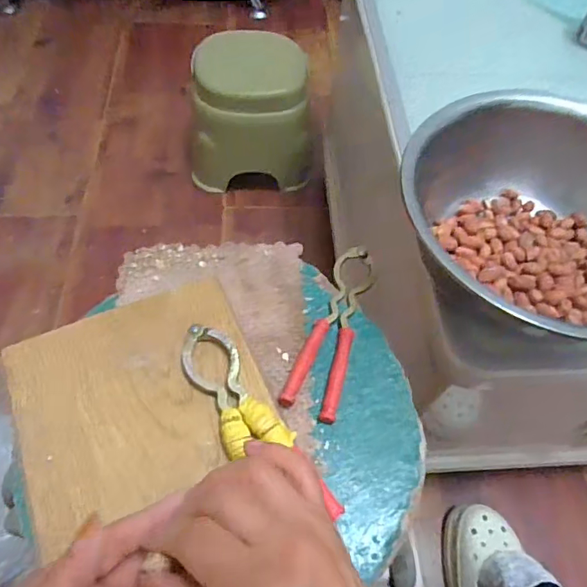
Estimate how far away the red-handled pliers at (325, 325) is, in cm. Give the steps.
Edges: (356, 246), (291, 405)
True size across the view ≈ 13.6 cm
Apparent size = √((356 - 291)² + (405 - 246)²) = 172 px
Focal length ≈ 480 px
Depth = focal length × true size / apparent size = 480 × 13.6 / 172 = 38.0 cm
